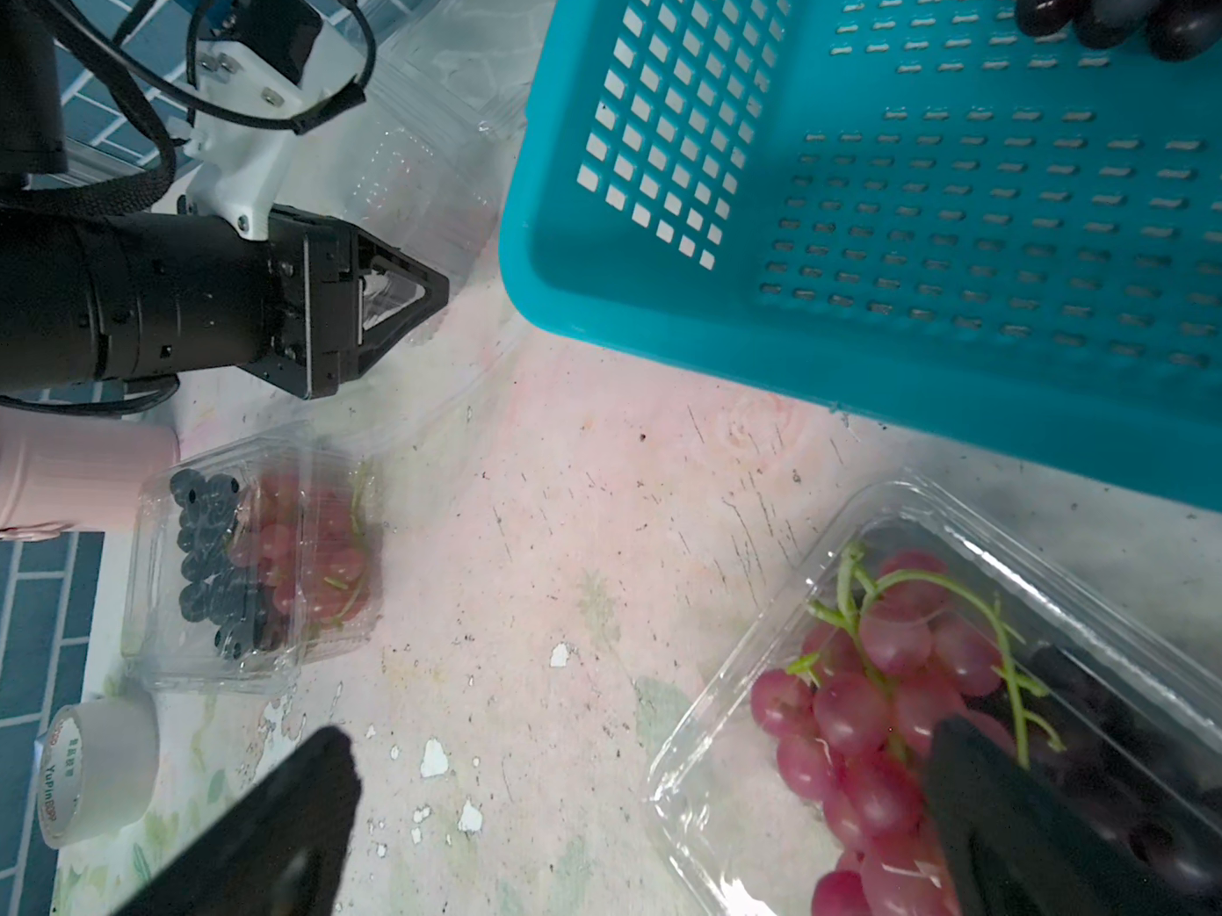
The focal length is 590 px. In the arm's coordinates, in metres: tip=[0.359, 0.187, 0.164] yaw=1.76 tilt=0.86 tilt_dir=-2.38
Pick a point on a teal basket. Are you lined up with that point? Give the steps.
Teal basket: pixel (1118, 266)
Going straight down, the gripper lands at: (801, 656)
Offset right in the picture ≈ 0.096 m
Offset up in the picture ≈ 0.114 m
Picture right, in the arm's axes = (cos(yaw), sin(yaw)) = (cos(1.76), sin(1.76)) = (-0.188, 0.982)
Picture up, in the arm's axes = (-sin(yaw), cos(yaw)) = (-0.982, -0.188)
Move = offset right * picture right + offset up * picture up = 0.096 * (-0.188, 0.982) + 0.114 * (-0.982, -0.188) = (-0.130, 0.073) m
Target = tip + move = (0.359, 0.187) + (-0.130, 0.073) = (0.229, 0.260) m
Distance to move = sqrt((-0.130)^2 + 0.073^2) = 0.149 m
Lined up (within 0.02 m)? 0.149 >= 0.02, so no
